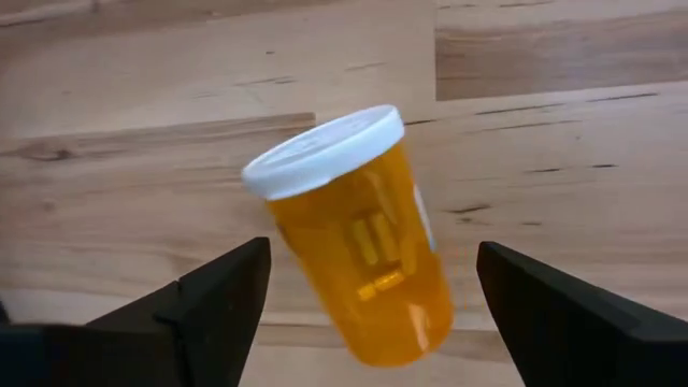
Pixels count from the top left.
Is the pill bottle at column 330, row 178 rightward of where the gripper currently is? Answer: No
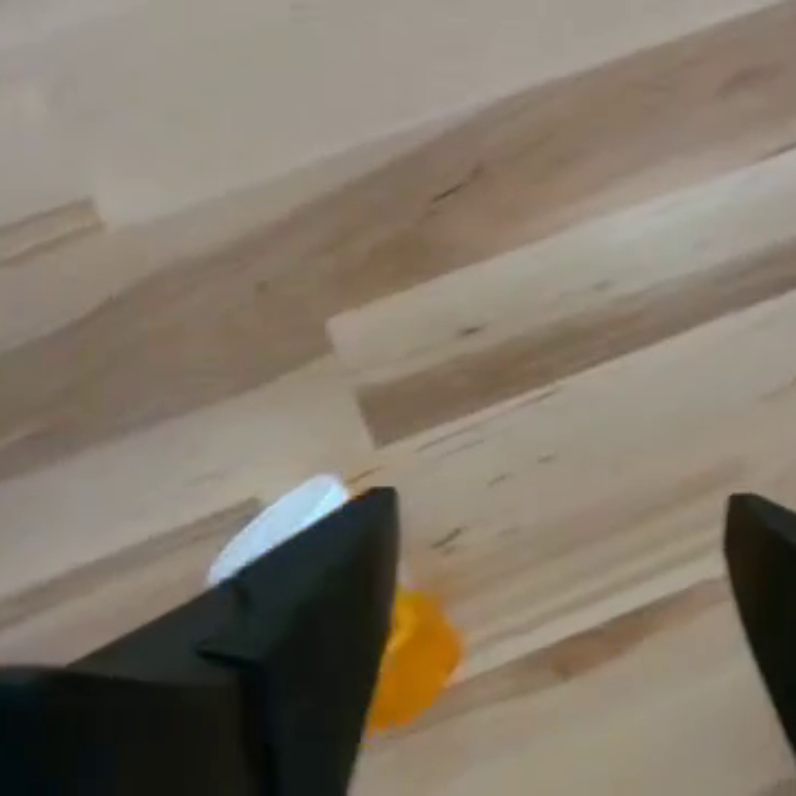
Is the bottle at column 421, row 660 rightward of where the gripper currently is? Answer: No
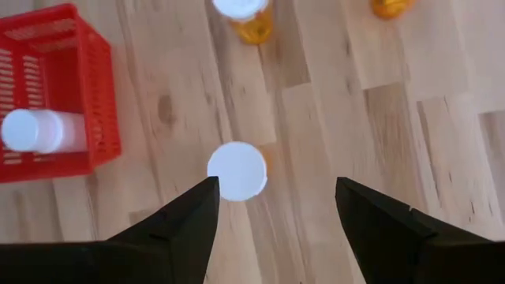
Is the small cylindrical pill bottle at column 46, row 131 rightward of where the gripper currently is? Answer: No
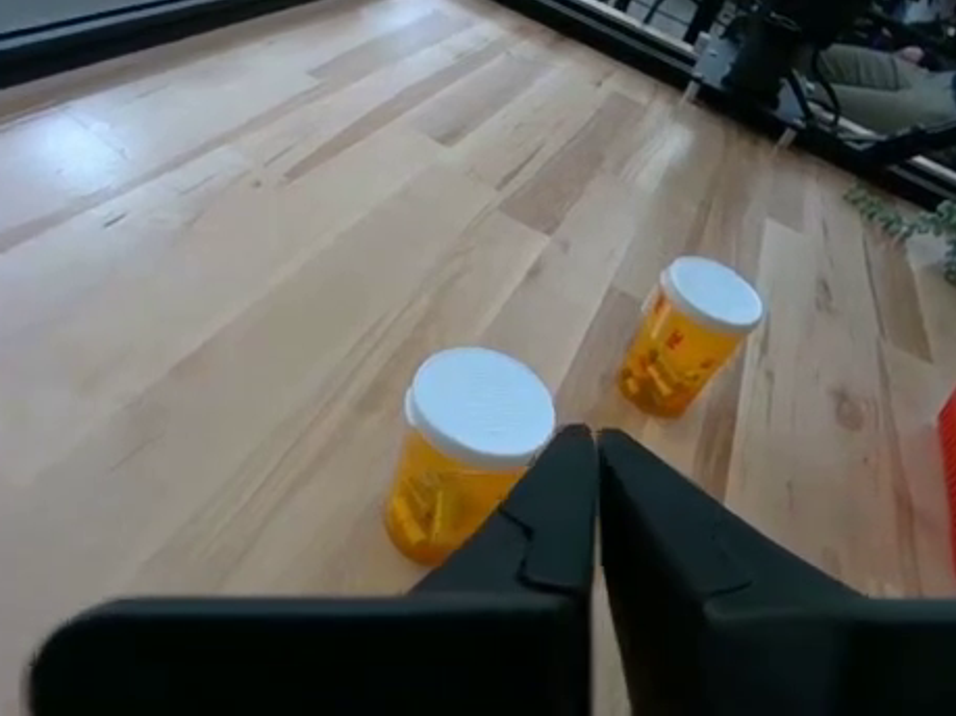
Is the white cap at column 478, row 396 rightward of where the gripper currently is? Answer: No
